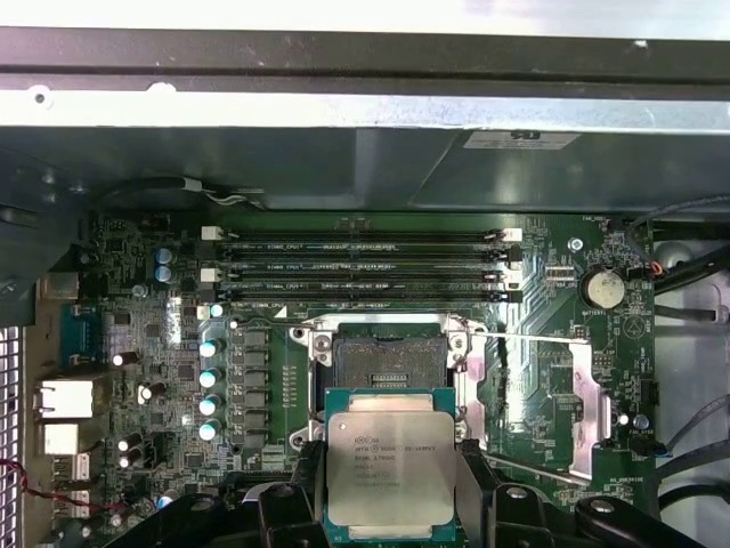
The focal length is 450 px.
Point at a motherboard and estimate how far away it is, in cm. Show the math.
Location: (211, 331)
Edges: (84, 381), (653, 357)
Size in pixels = √((653 - 84)² + (381 - 357)²) = 570 px
True size ≈ 28.7 cm
Distance from the camera = focal length · true size / size in pixels = 450 · 28.7 / 570 = 22.7 cm
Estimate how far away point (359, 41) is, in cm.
8.6
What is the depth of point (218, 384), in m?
0.234
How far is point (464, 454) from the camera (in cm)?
14.2
